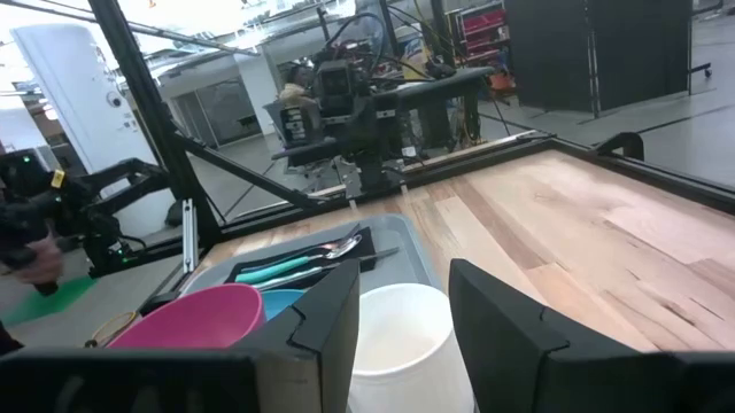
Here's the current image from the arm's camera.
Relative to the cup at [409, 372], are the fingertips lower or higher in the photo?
higher
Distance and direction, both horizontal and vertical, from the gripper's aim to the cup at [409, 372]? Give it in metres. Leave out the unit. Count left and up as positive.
-0.013, -0.107
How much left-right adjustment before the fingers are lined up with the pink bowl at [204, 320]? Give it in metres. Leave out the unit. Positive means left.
0.176
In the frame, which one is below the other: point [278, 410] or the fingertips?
point [278, 410]
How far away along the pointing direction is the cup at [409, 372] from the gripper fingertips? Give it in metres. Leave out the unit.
0.070
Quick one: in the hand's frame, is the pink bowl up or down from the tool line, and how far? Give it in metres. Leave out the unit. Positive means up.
-0.184
